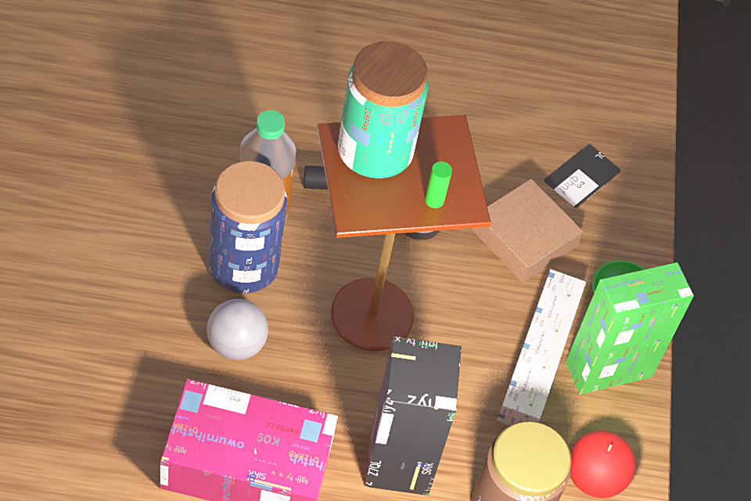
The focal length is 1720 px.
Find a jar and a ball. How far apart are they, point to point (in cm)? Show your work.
Jar: pixel (246, 226), depth: about 182.6 cm
Ball: pixel (237, 329), depth: about 184.1 cm
Offset in the image plane: about 11.1 cm
Depth offset = 184.1 - 182.6 = 1.5 cm
Straight-line distance = sqrt(offset in the image plane^2 + depth offset^2) = sqrt(11.1^2 + 1.5^2) = 11.2 cm
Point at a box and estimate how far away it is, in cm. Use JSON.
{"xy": [628, 327], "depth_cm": 180.9}
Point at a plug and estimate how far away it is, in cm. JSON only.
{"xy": [314, 178], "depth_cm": 200.8}
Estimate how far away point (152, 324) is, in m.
1.905
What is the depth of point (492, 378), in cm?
191.6
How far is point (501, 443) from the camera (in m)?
1.718
